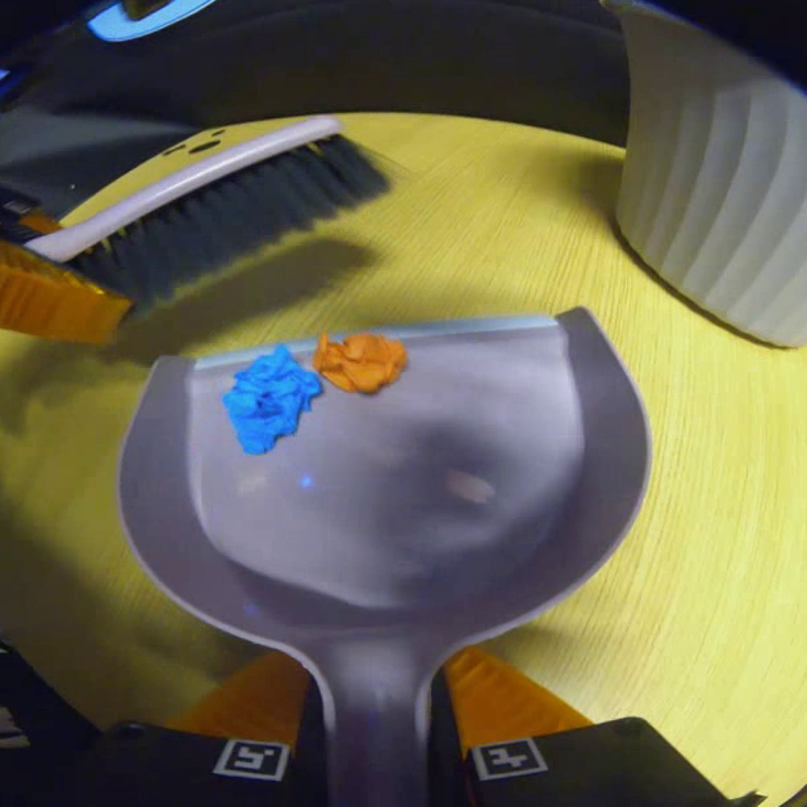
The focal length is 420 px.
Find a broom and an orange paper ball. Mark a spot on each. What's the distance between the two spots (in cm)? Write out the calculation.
Broom: at (212, 209), depth ≈ 12.0 cm
Orange paper ball: at (359, 360), depth ≈ 16.6 cm
Gap across the image ≈ 7.8 cm
Depth gap = 16.6 - 12.0 = 4.6 cm
Distance = √(gap across the image² + depth gap²) = √(7.8² + 4.6²) = 9.1 cm
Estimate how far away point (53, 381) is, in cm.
23.2
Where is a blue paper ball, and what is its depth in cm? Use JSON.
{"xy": [268, 396], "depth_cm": 17.2}
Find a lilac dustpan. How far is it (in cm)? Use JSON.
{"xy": [396, 498], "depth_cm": 15.4}
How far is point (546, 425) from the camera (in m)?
0.153
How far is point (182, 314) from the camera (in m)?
0.231
